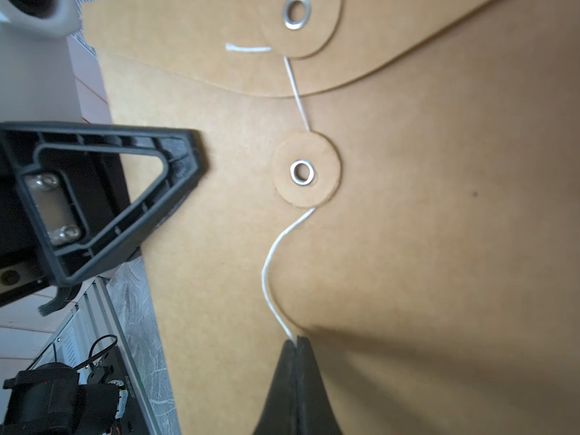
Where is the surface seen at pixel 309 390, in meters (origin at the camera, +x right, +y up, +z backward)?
(0.006, -0.045, -0.068)

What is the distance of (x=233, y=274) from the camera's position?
9.9 cm

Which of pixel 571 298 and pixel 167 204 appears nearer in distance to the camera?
pixel 571 298

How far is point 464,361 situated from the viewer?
0.074m

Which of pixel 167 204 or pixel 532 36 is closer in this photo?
pixel 532 36

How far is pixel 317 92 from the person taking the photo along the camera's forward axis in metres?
0.073

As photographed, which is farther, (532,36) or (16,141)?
(16,141)

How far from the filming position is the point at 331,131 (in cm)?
7.4

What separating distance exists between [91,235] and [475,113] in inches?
5.55

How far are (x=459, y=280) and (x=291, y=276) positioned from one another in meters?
0.053

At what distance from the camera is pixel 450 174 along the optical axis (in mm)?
64

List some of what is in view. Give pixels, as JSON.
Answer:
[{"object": "white string", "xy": [264, 273]}]

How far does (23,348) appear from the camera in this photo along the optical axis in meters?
0.561

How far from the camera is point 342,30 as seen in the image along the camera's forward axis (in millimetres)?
67

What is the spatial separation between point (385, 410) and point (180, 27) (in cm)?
14.3

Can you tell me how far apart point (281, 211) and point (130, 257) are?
75mm

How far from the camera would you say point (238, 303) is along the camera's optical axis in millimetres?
101

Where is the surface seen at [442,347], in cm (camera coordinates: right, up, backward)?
(4.8, -3.8, -7.5)
